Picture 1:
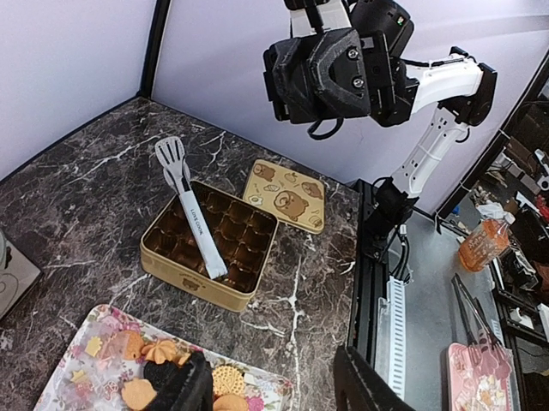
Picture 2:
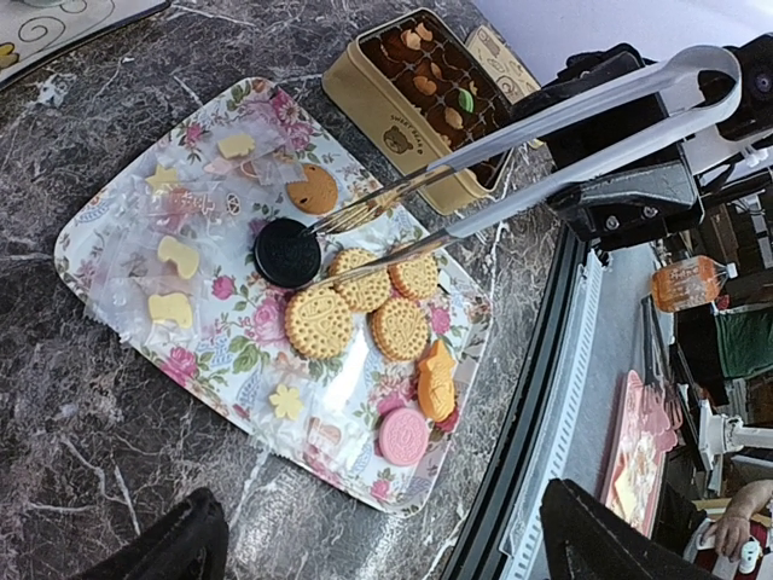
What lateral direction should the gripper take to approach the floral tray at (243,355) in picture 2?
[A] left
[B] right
A
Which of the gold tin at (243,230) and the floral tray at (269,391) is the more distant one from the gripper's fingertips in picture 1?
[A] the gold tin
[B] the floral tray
A
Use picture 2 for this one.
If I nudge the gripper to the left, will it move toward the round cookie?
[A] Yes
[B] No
A
